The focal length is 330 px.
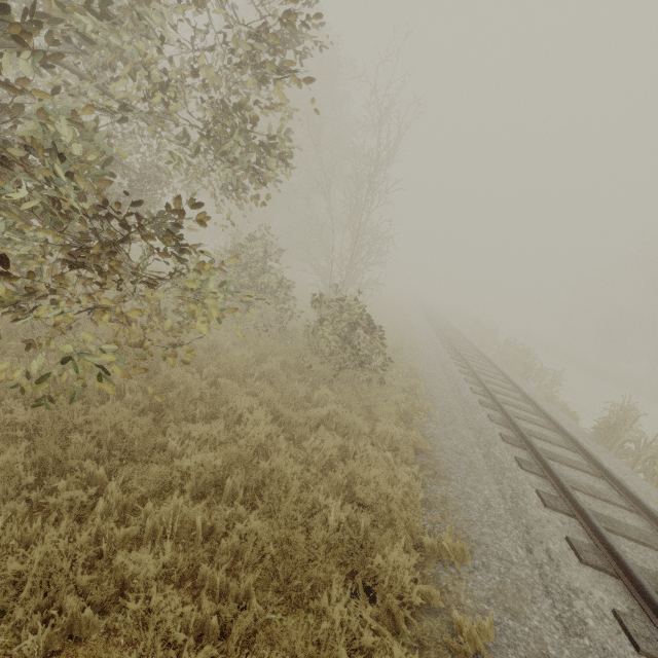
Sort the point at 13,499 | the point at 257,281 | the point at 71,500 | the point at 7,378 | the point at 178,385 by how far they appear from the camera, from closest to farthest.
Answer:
the point at 7,378, the point at 13,499, the point at 71,500, the point at 178,385, the point at 257,281

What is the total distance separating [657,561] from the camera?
4.55 m

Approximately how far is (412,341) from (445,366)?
203 cm

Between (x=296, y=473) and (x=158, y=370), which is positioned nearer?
(x=296, y=473)

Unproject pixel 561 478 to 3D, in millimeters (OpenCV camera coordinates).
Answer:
(3948, 2536, 5578)

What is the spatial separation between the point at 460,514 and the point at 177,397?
4637mm

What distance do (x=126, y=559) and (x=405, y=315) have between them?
23415mm

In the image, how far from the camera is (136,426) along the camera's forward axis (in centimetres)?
433

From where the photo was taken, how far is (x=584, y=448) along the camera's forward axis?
24.3 ft

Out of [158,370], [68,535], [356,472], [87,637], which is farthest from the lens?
[158,370]

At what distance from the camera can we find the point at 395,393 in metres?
8.78

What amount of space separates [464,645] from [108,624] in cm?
298

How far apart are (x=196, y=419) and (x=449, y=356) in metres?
11.4

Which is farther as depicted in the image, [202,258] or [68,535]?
[202,258]

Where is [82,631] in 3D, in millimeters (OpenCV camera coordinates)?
(-1890, 2324, 2525)

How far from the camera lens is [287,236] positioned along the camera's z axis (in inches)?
963

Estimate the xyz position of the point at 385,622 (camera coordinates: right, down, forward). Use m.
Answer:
(0.55, 2.86, 3.20)

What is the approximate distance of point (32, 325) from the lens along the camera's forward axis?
348 centimetres

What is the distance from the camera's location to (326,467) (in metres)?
5.05

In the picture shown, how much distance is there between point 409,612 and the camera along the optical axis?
126 inches

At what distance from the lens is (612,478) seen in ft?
21.2

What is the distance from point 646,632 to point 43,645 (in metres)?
5.23

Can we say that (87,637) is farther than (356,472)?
No
